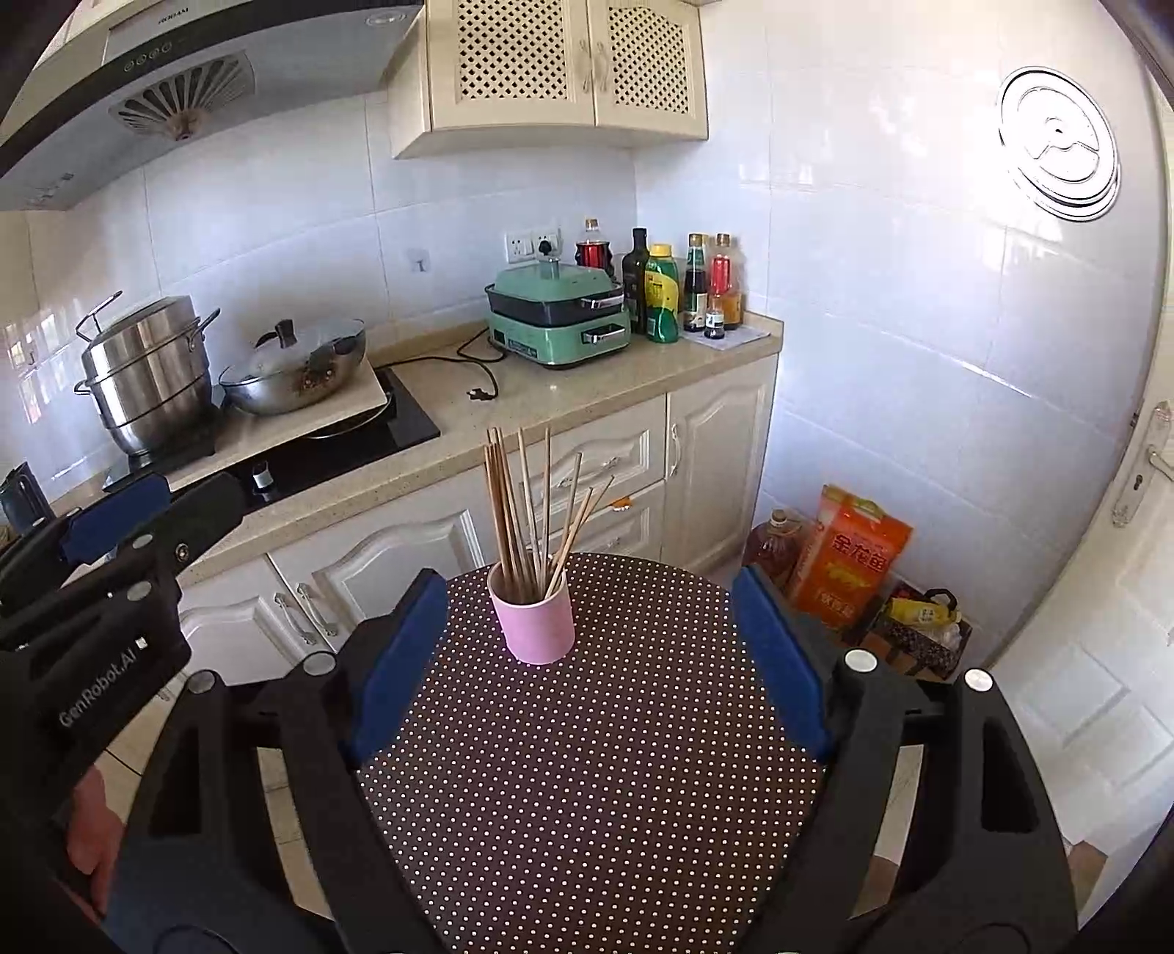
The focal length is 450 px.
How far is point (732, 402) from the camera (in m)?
1.092
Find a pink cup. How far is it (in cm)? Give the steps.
Location: (540, 634)
Edge pixels: (498, 619), (570, 603)
Size in pixels = √((570 - 498)² + (619 - 603)²) = 74 px
Physical size ≈ 7.5 cm
Distance from the camera = focal length · physical size / size in pixels = 450 · 7.5 / 74 = 45.6 cm
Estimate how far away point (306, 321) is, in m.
0.948
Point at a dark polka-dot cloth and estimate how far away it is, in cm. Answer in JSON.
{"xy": [621, 796], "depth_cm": 34.1}
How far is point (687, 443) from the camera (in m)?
1.051
